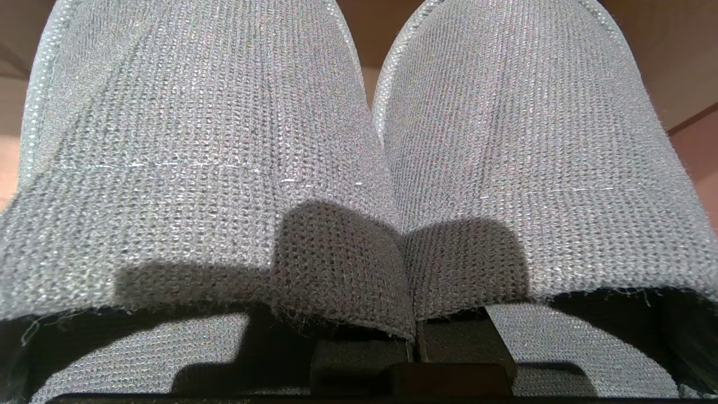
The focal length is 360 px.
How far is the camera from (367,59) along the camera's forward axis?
75.4 centimetres
